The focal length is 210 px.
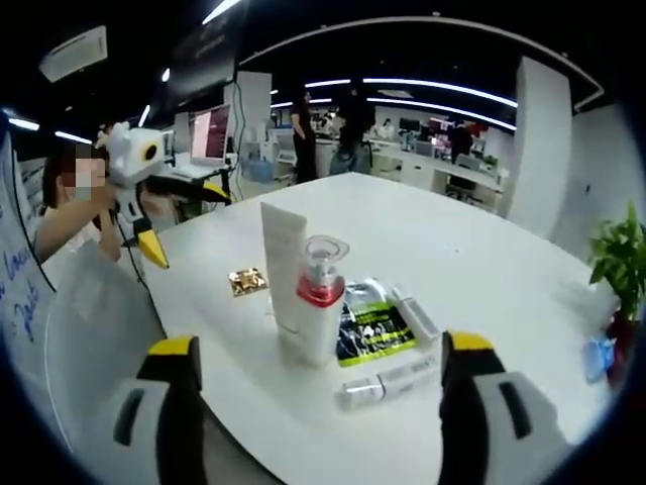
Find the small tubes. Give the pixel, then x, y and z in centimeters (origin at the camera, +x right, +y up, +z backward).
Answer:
[392,381], at (7.8, -15.2, -18.5)

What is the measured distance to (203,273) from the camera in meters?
0.38

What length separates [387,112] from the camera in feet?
14.52

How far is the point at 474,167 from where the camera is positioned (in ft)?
8.50

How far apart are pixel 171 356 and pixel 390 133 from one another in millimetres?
5528

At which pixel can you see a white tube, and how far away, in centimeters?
(284, 265), 20.2 centimeters

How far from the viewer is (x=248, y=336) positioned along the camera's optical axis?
0.877ft

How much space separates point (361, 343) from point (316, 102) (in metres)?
5.49

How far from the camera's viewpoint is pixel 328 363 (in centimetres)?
24.0

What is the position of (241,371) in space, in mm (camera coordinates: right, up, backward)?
(-100, -164, -219)

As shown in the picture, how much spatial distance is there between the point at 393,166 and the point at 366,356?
4.42m

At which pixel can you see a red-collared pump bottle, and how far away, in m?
(319, 301), 0.175 m

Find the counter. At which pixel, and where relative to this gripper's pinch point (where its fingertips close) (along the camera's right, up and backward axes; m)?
(485, 263), offset (0.422, -0.002, -0.307)

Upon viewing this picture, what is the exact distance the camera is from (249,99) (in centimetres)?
378.9

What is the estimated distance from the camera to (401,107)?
4.21m

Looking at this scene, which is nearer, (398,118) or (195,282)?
(195,282)

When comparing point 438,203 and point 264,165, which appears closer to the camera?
point 438,203

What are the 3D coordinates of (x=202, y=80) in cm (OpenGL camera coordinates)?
(-41.6, 56.7, -49.3)

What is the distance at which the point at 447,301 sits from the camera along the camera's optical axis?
33.0 cm

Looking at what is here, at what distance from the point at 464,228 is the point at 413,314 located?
0.51m
